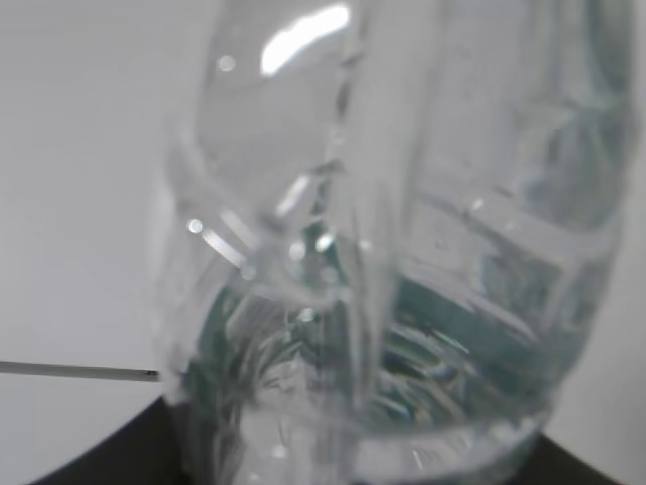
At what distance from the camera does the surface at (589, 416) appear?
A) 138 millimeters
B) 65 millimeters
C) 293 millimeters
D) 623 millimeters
C)
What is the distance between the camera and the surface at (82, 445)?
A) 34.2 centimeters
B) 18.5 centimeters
A)
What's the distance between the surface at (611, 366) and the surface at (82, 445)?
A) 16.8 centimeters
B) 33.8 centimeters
B)
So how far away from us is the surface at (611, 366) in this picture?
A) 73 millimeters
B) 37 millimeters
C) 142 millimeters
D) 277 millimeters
D)
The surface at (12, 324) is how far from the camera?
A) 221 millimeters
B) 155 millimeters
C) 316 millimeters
C)
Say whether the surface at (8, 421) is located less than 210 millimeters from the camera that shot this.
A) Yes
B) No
B)
